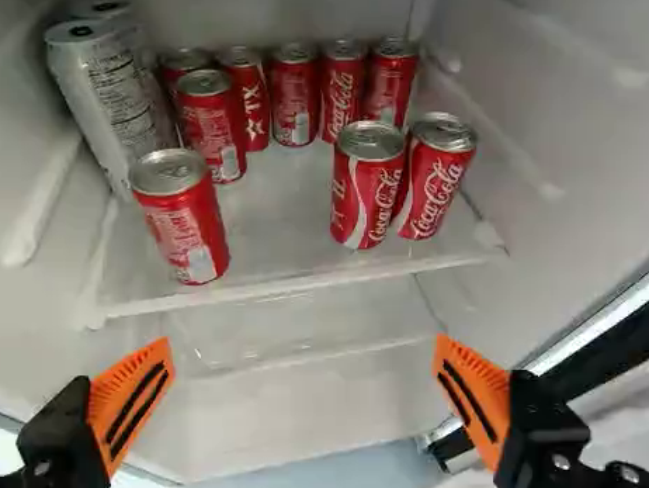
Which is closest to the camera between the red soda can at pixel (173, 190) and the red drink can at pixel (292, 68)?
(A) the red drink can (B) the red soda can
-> (B)
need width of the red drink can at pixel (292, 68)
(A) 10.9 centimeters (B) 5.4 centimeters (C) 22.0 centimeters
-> (B)
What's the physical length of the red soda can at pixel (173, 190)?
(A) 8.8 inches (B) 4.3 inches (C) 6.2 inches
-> (B)
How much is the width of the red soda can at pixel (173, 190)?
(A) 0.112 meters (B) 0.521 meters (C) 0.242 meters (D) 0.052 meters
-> (D)
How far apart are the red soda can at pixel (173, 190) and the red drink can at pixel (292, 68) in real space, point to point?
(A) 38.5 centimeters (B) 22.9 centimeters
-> (B)
